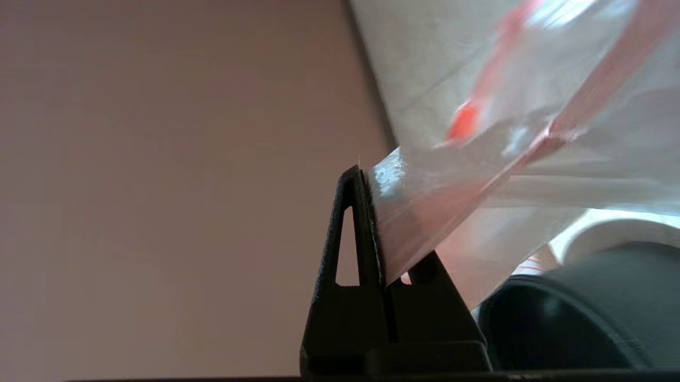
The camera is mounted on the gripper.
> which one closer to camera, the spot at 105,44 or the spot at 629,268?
The spot at 629,268.
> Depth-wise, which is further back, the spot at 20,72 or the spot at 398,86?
The spot at 398,86.
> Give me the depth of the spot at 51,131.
0.779 m.
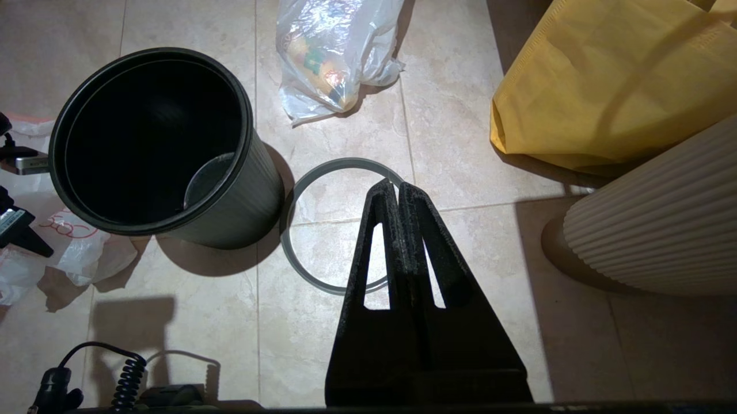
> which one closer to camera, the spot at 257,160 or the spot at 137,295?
The spot at 257,160.
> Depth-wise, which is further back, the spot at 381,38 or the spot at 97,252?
The spot at 381,38.
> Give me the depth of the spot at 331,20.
0.712 m.
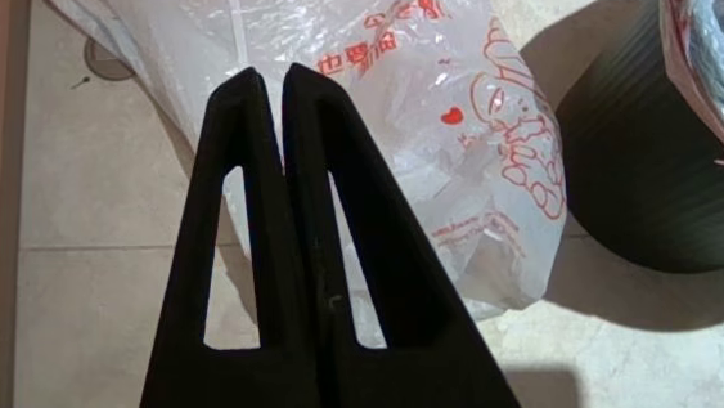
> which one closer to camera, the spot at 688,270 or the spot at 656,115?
The spot at 656,115.
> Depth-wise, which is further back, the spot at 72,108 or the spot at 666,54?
The spot at 72,108.
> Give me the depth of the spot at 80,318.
0.643 m.
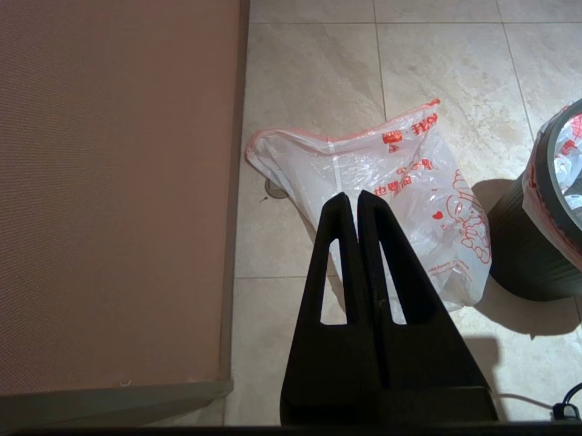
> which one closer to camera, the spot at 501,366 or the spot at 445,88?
The spot at 501,366.
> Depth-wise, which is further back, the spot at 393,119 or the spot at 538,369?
The spot at 393,119.
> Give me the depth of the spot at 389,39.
0.944 m.
